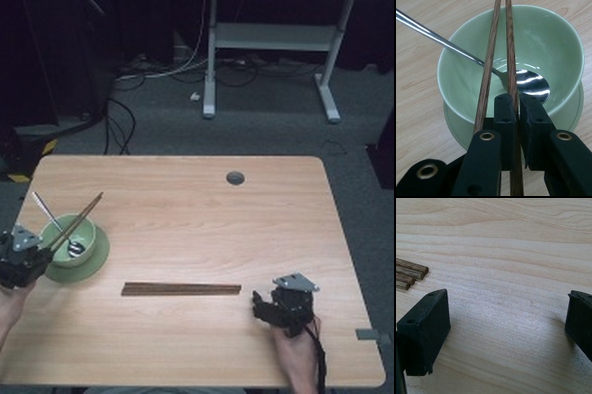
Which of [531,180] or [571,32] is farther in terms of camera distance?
[531,180]

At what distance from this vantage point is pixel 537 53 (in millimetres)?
189

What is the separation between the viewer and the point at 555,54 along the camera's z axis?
171 mm

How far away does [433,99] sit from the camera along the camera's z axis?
228 mm

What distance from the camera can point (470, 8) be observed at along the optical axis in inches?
11.39

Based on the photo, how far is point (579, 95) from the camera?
0.612 feet

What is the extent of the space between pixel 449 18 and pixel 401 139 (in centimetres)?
20.0

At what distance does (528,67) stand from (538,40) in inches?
1.30

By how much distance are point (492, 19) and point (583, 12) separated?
5.63 inches

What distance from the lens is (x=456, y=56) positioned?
0.570 feet

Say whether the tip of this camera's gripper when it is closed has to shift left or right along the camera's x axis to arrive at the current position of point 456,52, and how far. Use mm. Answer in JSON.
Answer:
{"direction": "left", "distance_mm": 47}

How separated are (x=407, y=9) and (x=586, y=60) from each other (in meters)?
0.314

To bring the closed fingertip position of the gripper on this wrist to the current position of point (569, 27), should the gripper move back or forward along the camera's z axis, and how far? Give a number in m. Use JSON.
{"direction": "forward", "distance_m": 0.031}

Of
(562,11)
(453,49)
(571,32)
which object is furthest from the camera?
(562,11)

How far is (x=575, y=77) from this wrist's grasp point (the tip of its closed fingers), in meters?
0.057

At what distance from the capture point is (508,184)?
0.554 feet

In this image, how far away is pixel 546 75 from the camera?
188 mm

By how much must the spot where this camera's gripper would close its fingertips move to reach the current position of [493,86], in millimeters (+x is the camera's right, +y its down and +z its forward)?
(-12, -20, 89)

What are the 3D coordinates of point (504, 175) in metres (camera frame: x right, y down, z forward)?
(0.010, 0.075, 0.173)

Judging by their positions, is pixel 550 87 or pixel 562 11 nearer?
pixel 550 87

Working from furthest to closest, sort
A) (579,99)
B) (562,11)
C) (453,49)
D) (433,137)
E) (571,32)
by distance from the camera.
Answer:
(562,11) → (433,137) → (579,99) → (453,49) → (571,32)

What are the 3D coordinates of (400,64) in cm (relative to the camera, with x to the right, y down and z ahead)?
(-14.0, -5.0, 26.7)

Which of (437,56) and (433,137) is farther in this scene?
(437,56)

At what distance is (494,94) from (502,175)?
85mm

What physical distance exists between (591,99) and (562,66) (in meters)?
0.055

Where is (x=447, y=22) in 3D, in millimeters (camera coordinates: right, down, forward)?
(-74, -122, 287)

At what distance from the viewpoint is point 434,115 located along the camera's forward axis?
218mm
